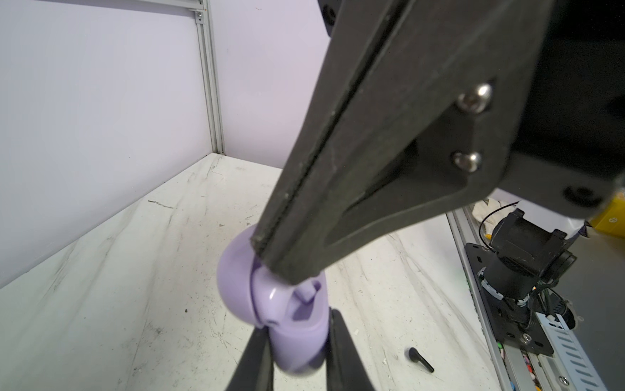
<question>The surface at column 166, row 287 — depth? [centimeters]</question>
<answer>37.8 cm</answer>
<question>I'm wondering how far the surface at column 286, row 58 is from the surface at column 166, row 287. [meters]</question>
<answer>0.576 m</answer>
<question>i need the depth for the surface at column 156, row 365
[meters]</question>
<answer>0.295 m</answer>
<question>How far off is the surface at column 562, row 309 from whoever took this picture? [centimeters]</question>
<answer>41.9 cm</answer>
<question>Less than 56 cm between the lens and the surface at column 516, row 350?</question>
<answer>yes</answer>
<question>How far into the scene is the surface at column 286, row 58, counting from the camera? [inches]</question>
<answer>25.3 in</answer>
